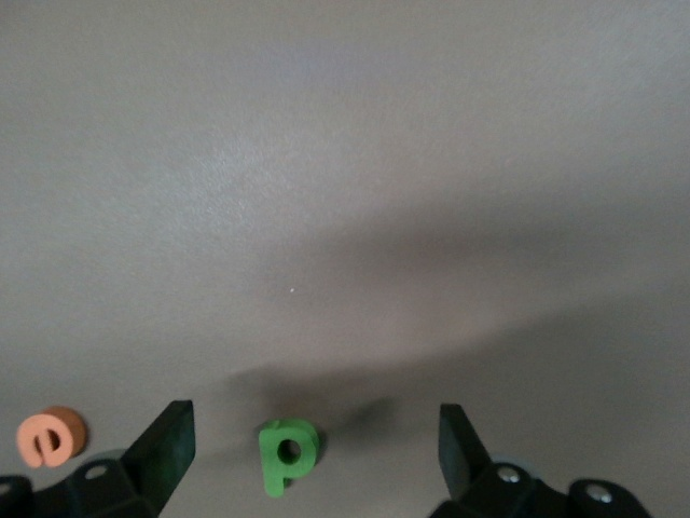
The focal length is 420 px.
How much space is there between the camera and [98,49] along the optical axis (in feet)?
0.560

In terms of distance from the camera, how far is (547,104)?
0.534 ft

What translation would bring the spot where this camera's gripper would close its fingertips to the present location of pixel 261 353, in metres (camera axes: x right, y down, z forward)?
(-0.027, -0.020, 0.017)

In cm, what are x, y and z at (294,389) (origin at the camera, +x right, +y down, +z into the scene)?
(-2.3, 5.6, 18.2)

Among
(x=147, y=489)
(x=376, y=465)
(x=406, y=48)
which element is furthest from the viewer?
(x=376, y=465)

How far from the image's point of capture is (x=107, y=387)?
187 millimetres

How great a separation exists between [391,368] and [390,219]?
63 millimetres

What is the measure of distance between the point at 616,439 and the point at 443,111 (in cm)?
15.6

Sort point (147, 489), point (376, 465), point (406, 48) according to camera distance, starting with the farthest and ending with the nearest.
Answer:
1. point (376, 465)
2. point (406, 48)
3. point (147, 489)

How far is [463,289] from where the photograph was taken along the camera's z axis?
17.3 cm

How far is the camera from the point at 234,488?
0.189 meters

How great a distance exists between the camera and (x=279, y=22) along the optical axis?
16.5 centimetres

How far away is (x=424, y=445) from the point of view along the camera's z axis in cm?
18.2

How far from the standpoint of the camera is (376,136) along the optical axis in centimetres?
16.8

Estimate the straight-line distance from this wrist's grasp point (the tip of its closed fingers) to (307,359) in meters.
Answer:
0.024

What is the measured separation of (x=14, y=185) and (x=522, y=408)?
239mm

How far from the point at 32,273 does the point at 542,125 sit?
225mm

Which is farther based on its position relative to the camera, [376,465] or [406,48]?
[376,465]

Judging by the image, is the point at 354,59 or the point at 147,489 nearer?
the point at 147,489

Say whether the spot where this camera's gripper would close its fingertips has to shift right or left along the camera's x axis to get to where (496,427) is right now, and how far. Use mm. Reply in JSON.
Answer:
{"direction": "right", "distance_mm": 75}

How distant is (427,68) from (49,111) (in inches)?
6.25

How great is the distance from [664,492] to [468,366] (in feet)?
0.333

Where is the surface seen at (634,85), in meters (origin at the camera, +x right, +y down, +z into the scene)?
(0.111, -0.068, 0.160)

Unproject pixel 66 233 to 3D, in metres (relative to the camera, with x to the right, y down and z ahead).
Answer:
(-0.122, -0.012, 0.180)

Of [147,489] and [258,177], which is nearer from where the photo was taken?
[147,489]

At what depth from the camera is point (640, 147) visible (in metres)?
0.163

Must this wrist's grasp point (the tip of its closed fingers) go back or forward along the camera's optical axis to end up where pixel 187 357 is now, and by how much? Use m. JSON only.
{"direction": "forward", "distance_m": 0.019}
